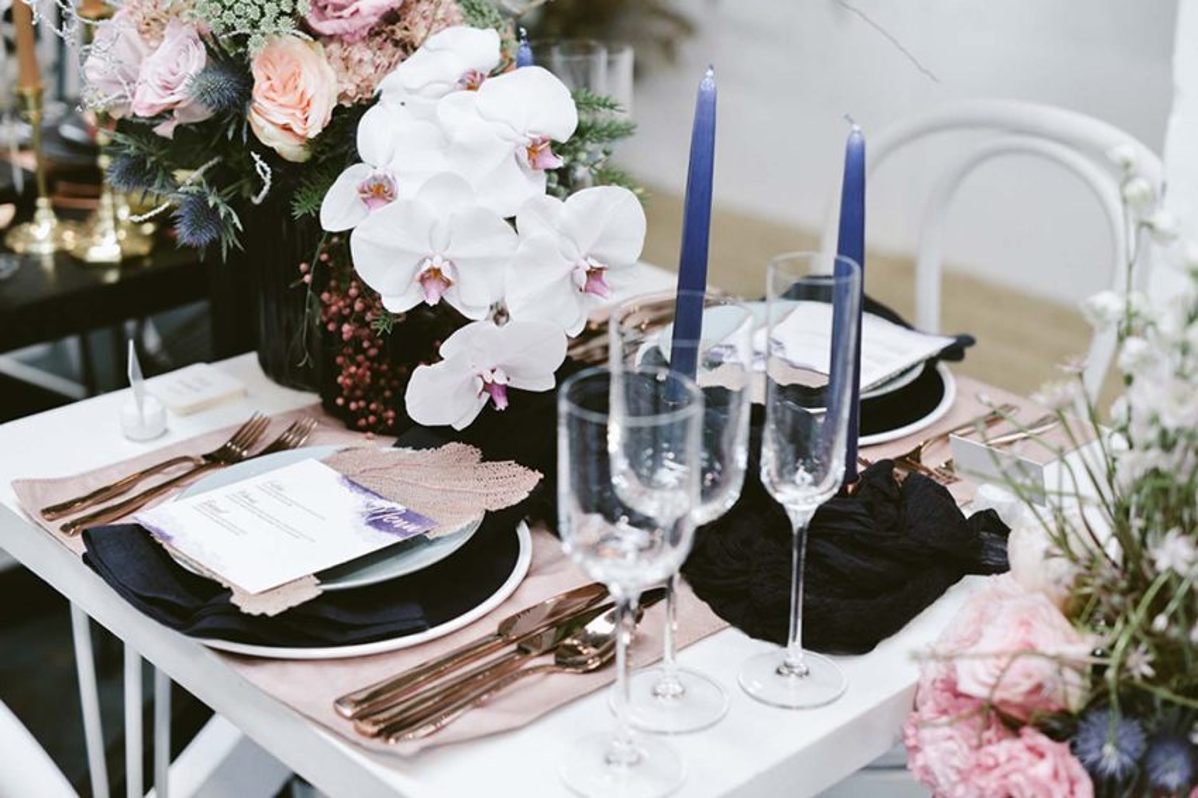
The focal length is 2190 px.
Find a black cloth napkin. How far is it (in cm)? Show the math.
Location: (320, 612)
Opposite edges: (117, 591), (510, 574)
Span in the image = √((510 − 117)² + (591 − 574)²) = 393 px
True span ≈ 23.5 cm
Distance = focal length × true span / span in the image = 2190 × 23.5 / 393 = 131.0 cm
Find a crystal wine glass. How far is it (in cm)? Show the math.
Location: (804, 443)
Opposite edges: (791, 705), (816, 257)
Span in the image = √((816 − 791)² + (705 − 257)²) = 449 px
True span ≈ 25.5 cm
Distance = focal length × true span / span in the image = 2190 × 25.5 / 449 = 124.4 cm
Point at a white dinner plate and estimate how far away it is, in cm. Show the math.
Location: (403, 637)
Opposite edges: (203, 643), (527, 573)
Span in the image = √((527 − 203)² + (643 − 573)²) = 331 px
True span ≈ 20.0 cm
Distance = focal length × true span / span in the image = 2190 × 20.0 / 331 = 132.3 cm
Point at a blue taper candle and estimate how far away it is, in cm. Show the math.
Location: (853, 253)
Opposite edges: (850, 120), (853, 481)
Span in the image = √((853 − 850)² + (481 − 120)²) = 361 px
True span ≈ 21.4 cm
Distance = focal length × true span / span in the image = 2190 × 21.4 / 361 = 129.8 cm
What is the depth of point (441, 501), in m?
1.381
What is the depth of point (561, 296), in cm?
141.1
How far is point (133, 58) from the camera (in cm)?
150.2
